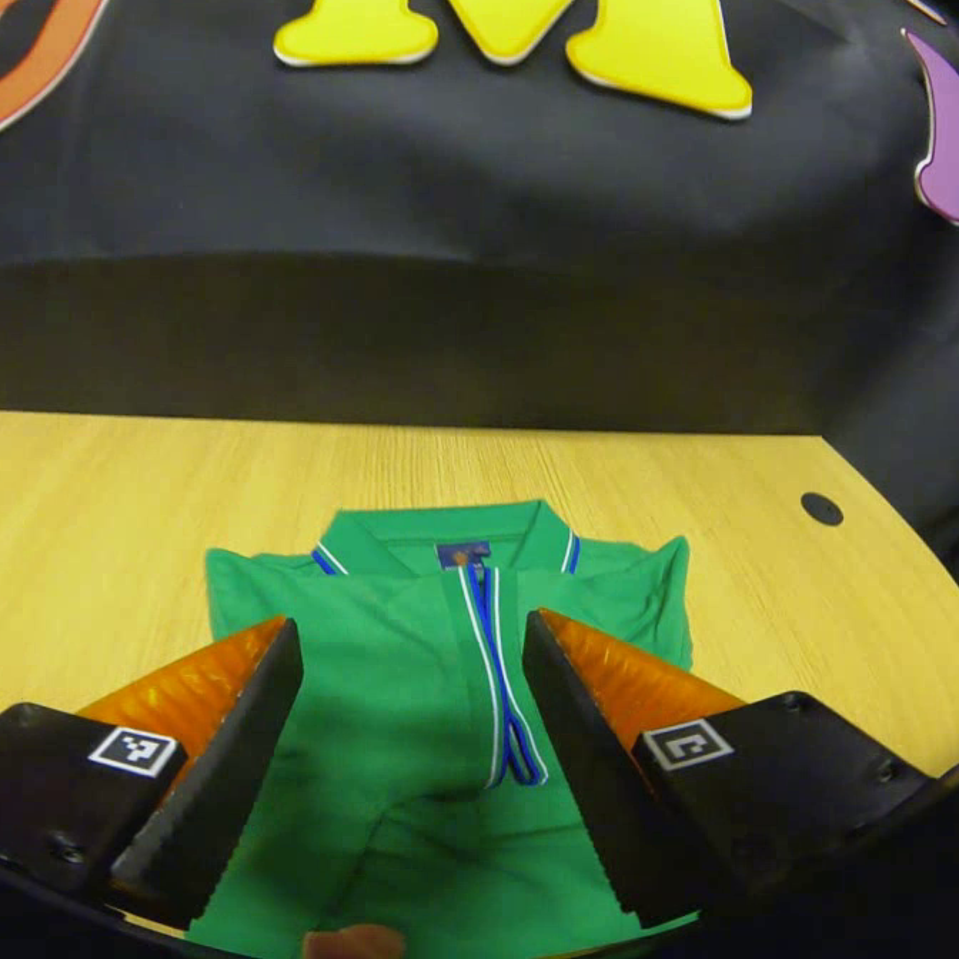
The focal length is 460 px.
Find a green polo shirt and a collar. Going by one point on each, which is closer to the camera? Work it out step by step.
Green polo shirt: pixel (386, 774), depth ≈ 14.5 cm
Collar: pixel (520, 524), depth ≈ 28.3 cm
Compare the depths: 14.5 < 28.3
Answer: green polo shirt
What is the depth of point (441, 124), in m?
0.205
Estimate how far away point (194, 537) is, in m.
0.259
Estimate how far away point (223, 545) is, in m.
0.258
